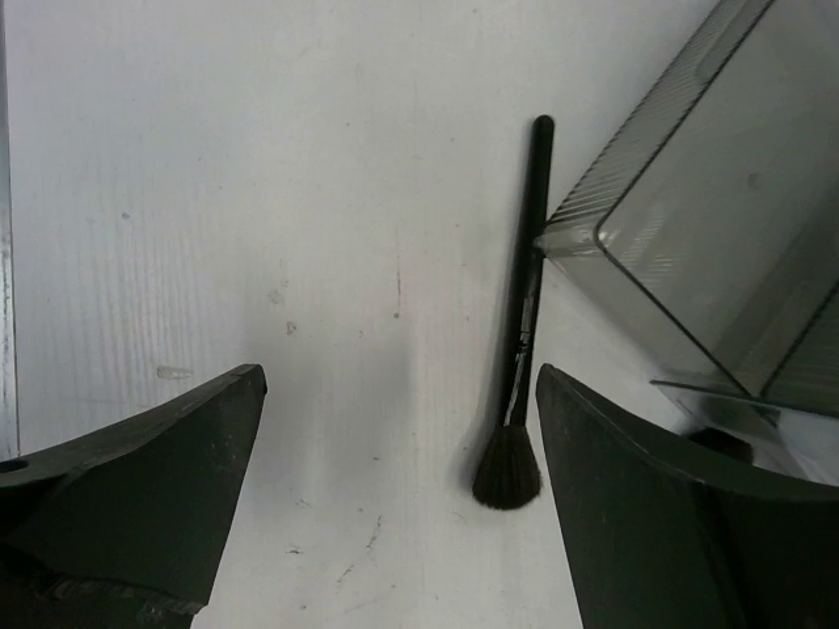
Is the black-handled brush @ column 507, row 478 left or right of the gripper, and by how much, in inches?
About 1.9 in right.

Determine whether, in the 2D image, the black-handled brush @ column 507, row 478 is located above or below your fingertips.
In the 2D image, the black-handled brush @ column 507, row 478 is below the fingertips.

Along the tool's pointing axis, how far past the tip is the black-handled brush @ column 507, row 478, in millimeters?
About 15 mm.

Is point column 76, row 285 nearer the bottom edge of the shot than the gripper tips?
No.

